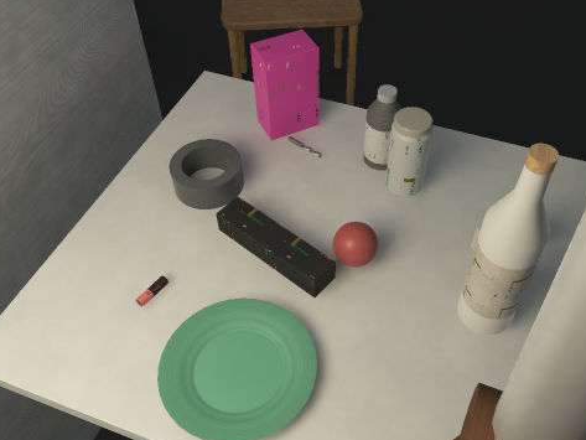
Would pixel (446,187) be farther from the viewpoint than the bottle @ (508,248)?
Yes.
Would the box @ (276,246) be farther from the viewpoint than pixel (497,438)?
Yes.
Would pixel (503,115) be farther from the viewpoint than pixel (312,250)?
Yes.
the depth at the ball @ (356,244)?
0.854 meters.
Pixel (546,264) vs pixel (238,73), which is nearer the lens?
Pixel (546,264).
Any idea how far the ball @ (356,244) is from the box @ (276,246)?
0.115 meters.
